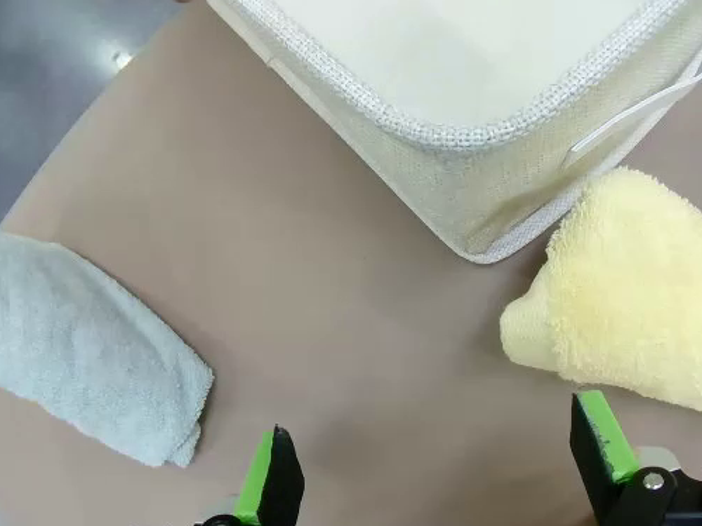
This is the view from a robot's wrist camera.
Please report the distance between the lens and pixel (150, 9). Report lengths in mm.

1497 millimetres

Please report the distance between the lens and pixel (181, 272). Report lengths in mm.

286 millimetres

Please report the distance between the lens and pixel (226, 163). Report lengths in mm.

286 millimetres

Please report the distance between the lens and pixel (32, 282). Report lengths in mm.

222 millimetres

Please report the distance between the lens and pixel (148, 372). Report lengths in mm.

244 millimetres

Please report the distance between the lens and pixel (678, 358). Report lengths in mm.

144 millimetres

